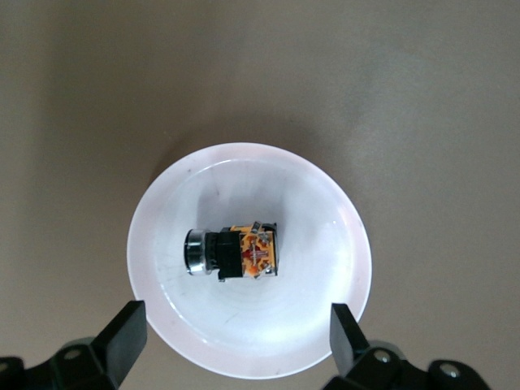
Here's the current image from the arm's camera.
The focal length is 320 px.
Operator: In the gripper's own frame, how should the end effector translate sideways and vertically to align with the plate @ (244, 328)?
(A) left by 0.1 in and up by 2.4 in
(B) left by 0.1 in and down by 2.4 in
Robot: (B) left by 0.1 in and down by 2.4 in
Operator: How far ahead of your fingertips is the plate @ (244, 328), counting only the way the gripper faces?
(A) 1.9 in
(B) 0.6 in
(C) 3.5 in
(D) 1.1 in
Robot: (C) 3.5 in
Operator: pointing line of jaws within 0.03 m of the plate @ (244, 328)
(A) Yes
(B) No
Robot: (B) No
